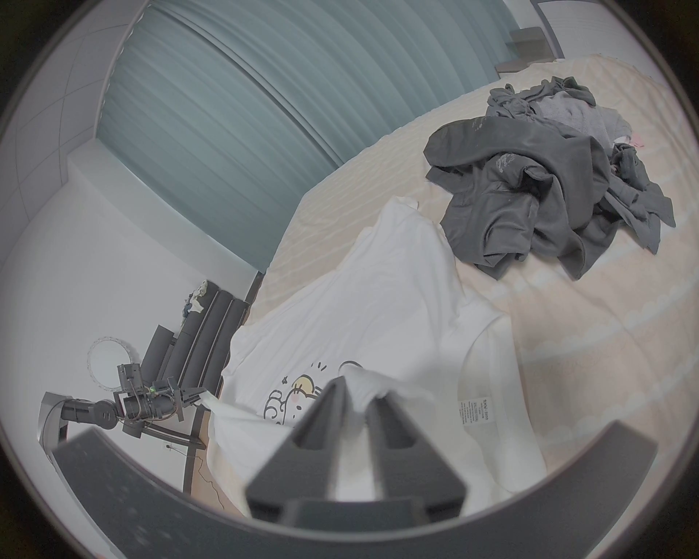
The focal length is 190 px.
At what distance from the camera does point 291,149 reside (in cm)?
118.5

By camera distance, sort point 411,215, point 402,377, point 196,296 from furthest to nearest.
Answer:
point 196,296
point 411,215
point 402,377

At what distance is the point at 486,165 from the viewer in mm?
184

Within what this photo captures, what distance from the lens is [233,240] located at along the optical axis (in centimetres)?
187.8

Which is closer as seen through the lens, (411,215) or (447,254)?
(447,254)

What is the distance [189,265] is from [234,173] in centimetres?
106.9

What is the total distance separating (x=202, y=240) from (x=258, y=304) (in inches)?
70.43

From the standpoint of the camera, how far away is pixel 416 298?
9.25 inches

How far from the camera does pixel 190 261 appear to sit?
162.3 centimetres

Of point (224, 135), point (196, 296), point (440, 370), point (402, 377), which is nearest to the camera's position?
point (440, 370)

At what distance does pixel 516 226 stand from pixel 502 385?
0.15 m

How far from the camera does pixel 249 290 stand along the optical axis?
6.849 ft

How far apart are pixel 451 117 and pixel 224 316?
7.503ft

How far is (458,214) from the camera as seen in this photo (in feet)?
0.83

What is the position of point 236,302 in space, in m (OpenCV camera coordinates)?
(-1.256, 0.253, 1.892)

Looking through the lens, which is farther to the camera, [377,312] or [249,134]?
[249,134]

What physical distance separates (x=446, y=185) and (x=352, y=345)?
0.34 metres

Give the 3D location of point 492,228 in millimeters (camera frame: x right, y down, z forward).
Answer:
(148, -54, 163)

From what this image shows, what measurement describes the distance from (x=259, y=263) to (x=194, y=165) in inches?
50.67

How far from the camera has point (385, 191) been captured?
47.9 cm

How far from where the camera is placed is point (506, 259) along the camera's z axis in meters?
0.16

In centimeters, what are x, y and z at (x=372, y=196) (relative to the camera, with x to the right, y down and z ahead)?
(6.7, -24.2, 51.7)

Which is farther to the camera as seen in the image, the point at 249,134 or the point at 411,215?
the point at 249,134
